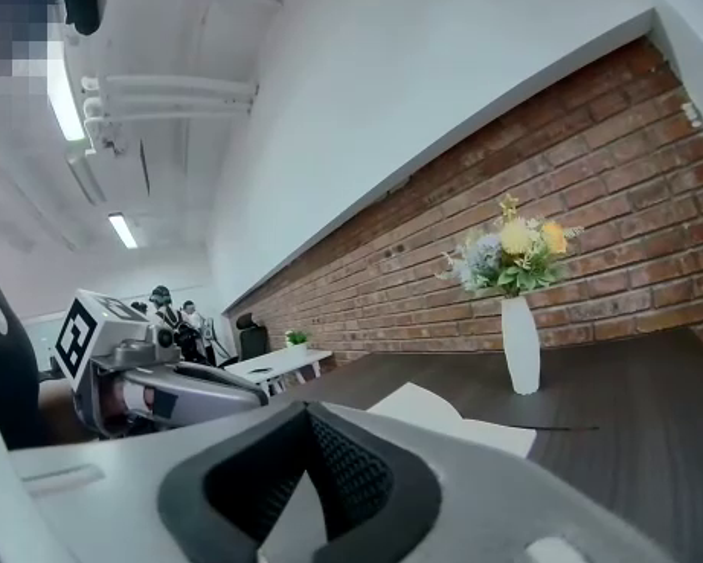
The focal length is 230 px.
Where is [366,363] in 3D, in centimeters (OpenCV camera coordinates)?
(7.5, 36.8, 101.1)

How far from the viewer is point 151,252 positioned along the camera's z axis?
11.002 ft

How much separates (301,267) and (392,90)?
1.198 metres

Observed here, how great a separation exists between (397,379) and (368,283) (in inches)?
20.11

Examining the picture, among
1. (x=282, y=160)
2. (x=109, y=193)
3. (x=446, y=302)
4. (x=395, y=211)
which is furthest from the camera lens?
(x=109, y=193)

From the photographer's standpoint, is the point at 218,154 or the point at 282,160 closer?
the point at 282,160

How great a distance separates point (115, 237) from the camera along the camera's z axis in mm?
2753

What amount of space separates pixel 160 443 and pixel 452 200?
88.8cm

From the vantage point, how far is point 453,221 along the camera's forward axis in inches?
30.69

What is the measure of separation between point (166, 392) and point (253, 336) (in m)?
2.647

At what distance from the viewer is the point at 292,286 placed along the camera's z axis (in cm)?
178.1

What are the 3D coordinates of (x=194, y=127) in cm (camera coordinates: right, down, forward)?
(-155.2, -165.7, 181.6)

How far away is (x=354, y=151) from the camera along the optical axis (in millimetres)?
876

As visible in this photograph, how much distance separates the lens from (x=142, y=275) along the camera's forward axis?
3.202m

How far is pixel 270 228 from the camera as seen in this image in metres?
1.594

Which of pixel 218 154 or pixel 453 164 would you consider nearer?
pixel 453 164

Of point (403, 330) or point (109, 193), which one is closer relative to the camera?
point (403, 330)

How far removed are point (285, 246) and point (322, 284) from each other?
348mm

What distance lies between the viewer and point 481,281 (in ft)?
1.504

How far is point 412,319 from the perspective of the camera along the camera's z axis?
3.188 feet

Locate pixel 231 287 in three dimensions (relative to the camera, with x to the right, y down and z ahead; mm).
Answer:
(-1687, 76, 2962)

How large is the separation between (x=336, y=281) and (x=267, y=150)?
1.066 metres

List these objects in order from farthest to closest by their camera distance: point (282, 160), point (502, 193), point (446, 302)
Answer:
1. point (282, 160)
2. point (446, 302)
3. point (502, 193)
